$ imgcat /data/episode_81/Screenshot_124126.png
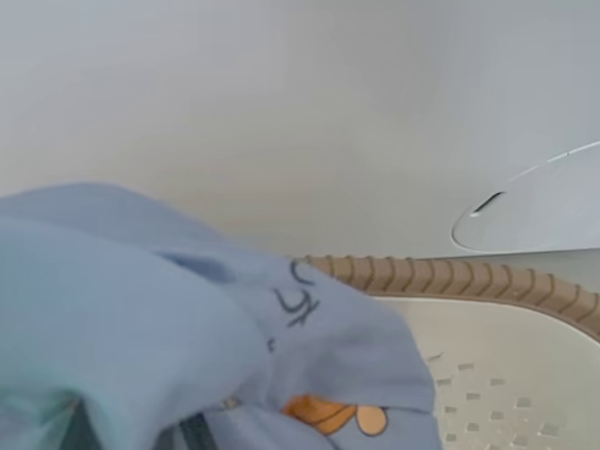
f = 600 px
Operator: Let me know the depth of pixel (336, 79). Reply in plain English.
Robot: Around 201 millimetres.
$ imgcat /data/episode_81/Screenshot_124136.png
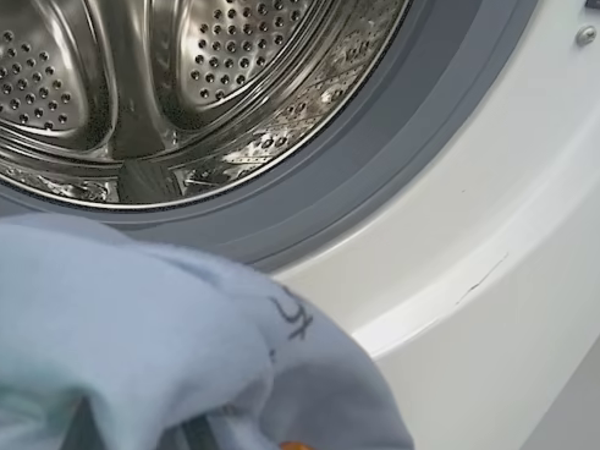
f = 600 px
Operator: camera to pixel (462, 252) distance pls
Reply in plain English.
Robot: Close to 346 millimetres.
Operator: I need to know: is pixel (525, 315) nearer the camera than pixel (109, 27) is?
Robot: yes
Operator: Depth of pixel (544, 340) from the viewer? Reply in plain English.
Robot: Its depth is about 393 millimetres.
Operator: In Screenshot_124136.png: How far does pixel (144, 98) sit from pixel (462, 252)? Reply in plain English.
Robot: I'd say 355 millimetres.
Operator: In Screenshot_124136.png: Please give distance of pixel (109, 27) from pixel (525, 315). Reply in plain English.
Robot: They're about 406 millimetres apart.
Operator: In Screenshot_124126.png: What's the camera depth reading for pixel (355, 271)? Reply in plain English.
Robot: Approximately 192 millimetres.
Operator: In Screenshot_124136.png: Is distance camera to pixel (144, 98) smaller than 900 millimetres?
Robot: yes
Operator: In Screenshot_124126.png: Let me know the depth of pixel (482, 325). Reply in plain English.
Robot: 213 millimetres, roughly.
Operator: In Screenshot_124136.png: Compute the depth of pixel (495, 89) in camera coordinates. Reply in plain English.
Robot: About 309 millimetres.
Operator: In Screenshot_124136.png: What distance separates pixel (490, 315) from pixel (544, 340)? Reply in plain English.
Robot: Estimated: 51 millimetres.
